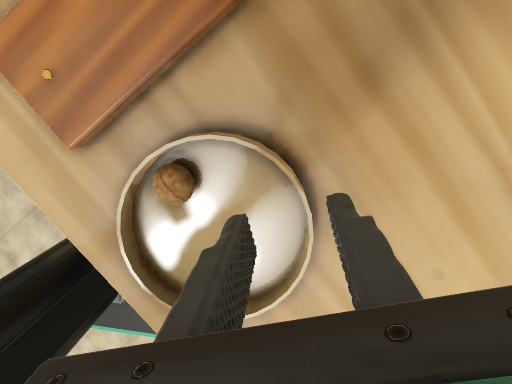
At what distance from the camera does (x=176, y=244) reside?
0.299 meters

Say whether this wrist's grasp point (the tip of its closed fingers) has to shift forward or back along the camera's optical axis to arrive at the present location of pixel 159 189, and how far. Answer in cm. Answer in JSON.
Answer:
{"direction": "forward", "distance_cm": 7.3}

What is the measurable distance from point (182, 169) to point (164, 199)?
0.087 ft

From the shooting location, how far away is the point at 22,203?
4.089 feet

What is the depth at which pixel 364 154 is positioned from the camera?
27.2cm

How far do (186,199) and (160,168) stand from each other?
3.0 centimetres

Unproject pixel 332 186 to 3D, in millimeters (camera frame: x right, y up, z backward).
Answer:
(62, 4, -280)

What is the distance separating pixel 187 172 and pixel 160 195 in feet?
0.087

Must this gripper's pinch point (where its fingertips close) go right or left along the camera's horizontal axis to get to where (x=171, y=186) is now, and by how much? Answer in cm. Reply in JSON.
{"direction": "left", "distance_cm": 8.1}

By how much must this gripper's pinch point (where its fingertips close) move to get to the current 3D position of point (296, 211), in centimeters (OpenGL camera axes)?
(1.5, 0.2, -10.0)

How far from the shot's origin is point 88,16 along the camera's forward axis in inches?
9.62

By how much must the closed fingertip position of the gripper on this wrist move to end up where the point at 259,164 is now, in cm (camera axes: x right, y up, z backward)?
(-1.5, 4.0, -9.3)

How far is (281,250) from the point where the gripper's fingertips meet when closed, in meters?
0.114

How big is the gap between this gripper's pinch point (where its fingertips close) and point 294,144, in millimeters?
106

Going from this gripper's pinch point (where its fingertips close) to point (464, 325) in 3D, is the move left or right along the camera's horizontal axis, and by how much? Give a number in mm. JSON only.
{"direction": "right", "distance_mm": 18}

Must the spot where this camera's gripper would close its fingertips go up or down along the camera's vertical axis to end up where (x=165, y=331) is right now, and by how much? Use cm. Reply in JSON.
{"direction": "down", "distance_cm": 2.3}

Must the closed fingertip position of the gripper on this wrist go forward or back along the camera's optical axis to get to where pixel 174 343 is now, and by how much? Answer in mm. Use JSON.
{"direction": "back", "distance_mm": 108}

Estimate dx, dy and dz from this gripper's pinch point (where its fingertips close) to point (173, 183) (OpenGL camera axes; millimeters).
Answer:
(-79, 24, -70)

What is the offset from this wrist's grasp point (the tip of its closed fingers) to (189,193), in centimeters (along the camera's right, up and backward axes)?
(-6.9, 1.6, -8.0)

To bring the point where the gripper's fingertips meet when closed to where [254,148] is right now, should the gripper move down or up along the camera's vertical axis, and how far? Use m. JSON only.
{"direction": "up", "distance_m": 0.049}
